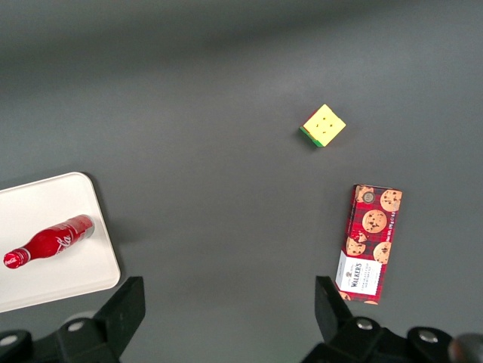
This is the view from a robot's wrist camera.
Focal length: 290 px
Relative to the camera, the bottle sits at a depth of 509mm.
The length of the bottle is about 180mm.
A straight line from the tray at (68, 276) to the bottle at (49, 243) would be 187mm long.
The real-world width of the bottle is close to 51mm.
